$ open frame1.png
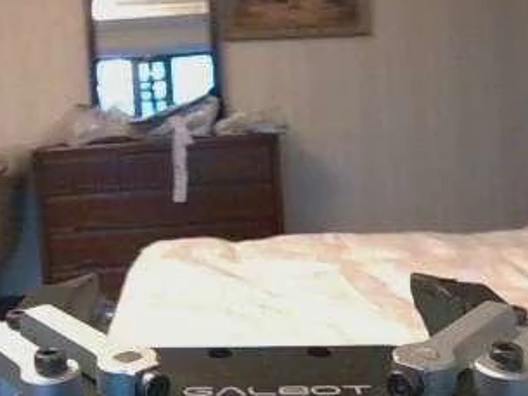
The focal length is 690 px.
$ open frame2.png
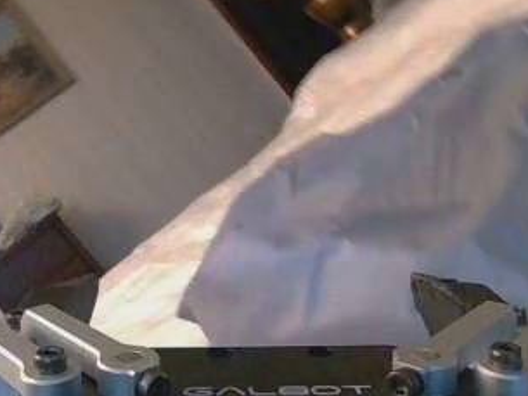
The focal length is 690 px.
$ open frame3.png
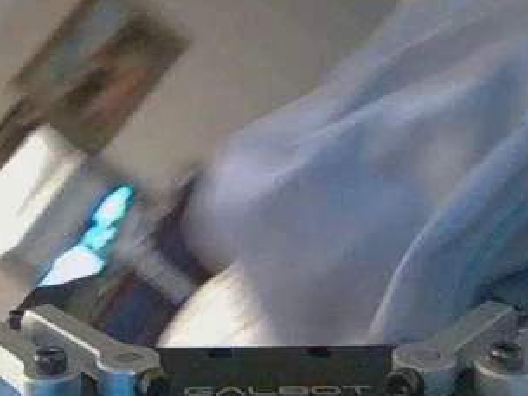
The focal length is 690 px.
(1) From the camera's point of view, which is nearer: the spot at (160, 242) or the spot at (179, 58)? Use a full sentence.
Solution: Measured from the camera, the closer of the spot at (160, 242) and the spot at (179, 58) is the spot at (160, 242).
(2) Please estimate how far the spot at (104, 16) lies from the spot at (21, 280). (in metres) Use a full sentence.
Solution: The 3D distance between the spot at (104, 16) and the spot at (21, 280) comes to 1.51m.
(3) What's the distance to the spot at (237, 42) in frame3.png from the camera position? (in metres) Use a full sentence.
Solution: The camera's distance to the spot at (237, 42) in frame3.png comes out to 3.80m.
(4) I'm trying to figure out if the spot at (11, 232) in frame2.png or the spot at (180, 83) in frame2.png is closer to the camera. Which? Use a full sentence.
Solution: Between the spot at (11, 232) in frame2.png and the spot at (180, 83) in frame2.png, the lens is nearest to the spot at (11, 232) in frame2.png.
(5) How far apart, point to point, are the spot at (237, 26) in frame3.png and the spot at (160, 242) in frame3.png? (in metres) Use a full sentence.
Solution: The straight-line distance between the spot at (237, 26) in frame3.png and the spot at (160, 242) in frame3.png is 1.38m.
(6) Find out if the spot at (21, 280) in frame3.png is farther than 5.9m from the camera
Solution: No.
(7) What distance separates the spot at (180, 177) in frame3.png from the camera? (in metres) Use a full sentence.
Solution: The spot at (180, 177) in frame3.png has a depth from the camera of 3.25m.
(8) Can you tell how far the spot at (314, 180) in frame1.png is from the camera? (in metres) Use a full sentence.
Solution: The estimated depth of the spot at (314, 180) in frame1.png from the camera is 3.83m.
